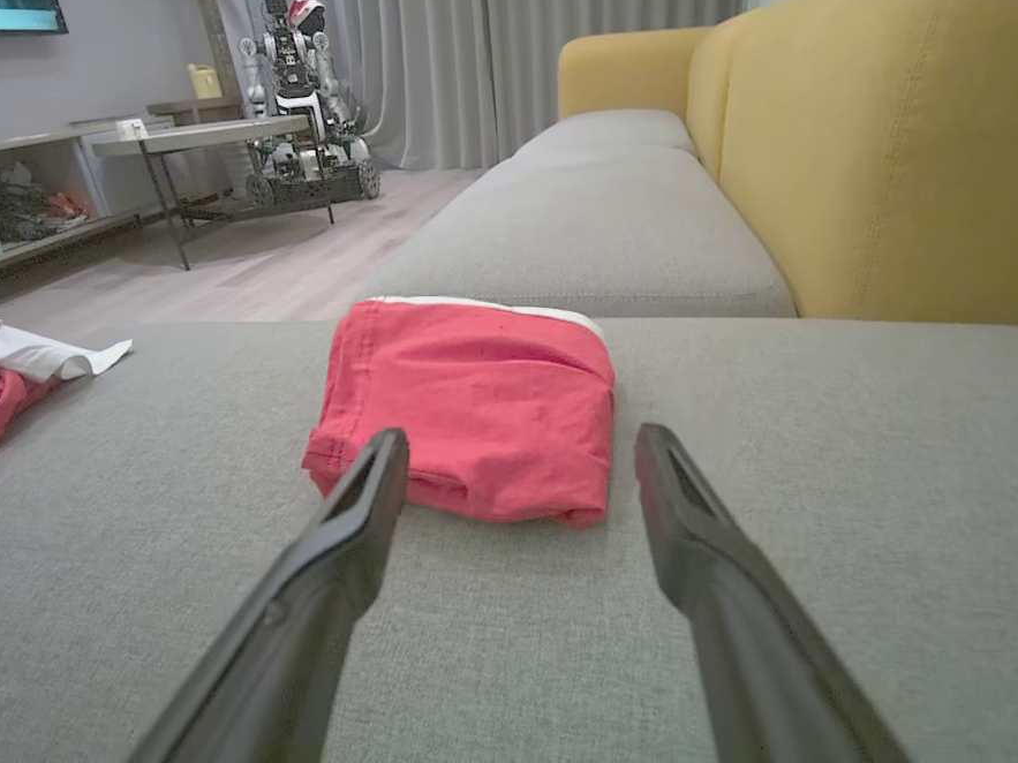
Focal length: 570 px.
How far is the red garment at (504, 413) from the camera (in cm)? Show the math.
True span ~ 15.3 cm
Endpoints: (325, 395), (611, 425)
Span in pixels = sqrt((611 - 325)**2 + (425 - 395)**2) = 288 px
Depth = focal length * true span / span in pixels = 570 * 15.3 / 288 = 30.3 cm
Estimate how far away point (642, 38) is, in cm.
255.1
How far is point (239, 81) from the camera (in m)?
3.156
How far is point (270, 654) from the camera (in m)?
0.064
